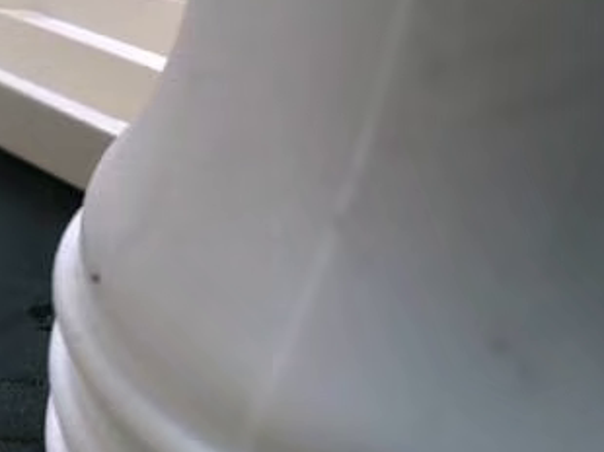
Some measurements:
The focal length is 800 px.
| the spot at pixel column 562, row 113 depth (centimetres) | 9.2 |
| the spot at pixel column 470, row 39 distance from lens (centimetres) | 9.5 |
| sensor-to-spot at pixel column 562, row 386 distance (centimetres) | 7.1 |
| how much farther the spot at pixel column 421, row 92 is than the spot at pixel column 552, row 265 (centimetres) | 2.2 |
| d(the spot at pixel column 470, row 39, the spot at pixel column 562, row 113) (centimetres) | 1.4 |
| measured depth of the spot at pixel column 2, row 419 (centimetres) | 7.2 |
